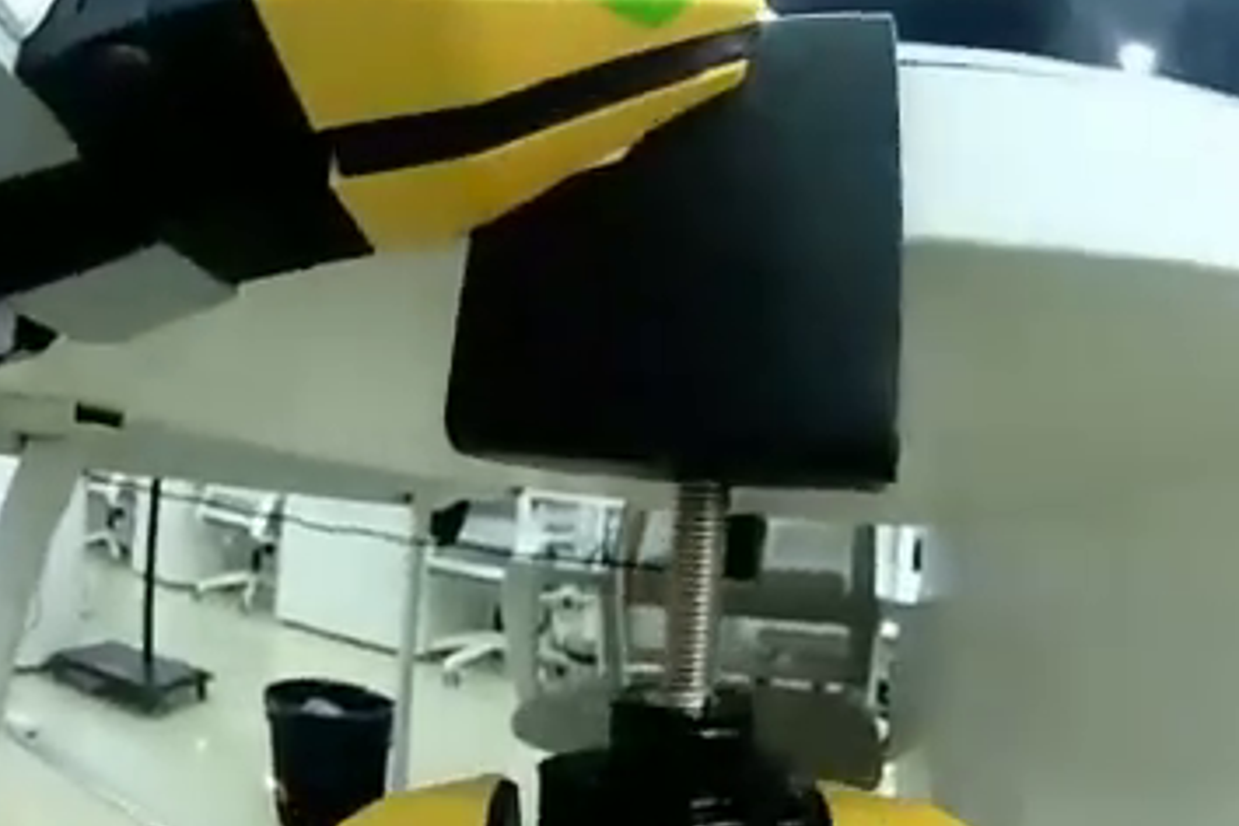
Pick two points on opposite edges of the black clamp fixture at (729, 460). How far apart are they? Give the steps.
True size ≈ 4.1 cm
Edges: (505, 460), (897, 460)
Size in the image = 897 - 505 = 392 px
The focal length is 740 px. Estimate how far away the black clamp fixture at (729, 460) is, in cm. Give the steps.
Distance = focal length * true size / size in the image = 740 * 4.1 / 392 = 7.7 cm
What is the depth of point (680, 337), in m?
0.074
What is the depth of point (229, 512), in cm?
299.0
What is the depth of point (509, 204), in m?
0.078
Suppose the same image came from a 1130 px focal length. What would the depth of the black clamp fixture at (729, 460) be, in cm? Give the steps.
Distance = focal length * true size / size in the image = 1130 * 4.1 / 392 = 11.8 cm
